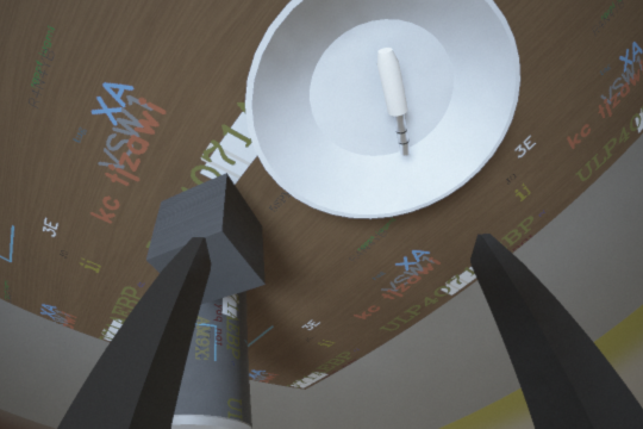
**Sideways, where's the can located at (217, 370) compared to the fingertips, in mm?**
Approximately 70 millimeters to the left.

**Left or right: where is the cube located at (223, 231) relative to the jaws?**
Going by the photo, left.

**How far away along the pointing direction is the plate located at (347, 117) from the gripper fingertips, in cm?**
About 10 centimeters along the axis.

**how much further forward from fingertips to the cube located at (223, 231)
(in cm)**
5 centimeters.

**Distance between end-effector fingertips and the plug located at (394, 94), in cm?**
The plug located at (394, 94) is 10 centimeters away.

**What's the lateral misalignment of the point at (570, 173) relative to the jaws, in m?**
Probably 0.21 meters to the right.

